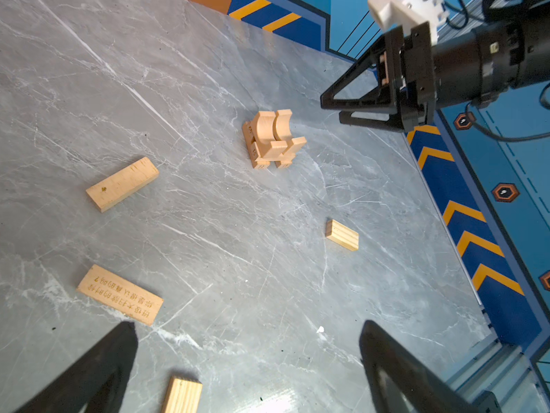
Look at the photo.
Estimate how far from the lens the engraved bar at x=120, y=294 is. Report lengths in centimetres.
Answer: roughly 22.5 centimetres
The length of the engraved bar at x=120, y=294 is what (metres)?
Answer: roughly 0.075 metres
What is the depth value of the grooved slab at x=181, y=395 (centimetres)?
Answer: roughly 21.8 centimetres
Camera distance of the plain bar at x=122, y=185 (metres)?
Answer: roughly 0.262 metres
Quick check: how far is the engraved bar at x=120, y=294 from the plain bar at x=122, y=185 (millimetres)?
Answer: roughly 109 millimetres
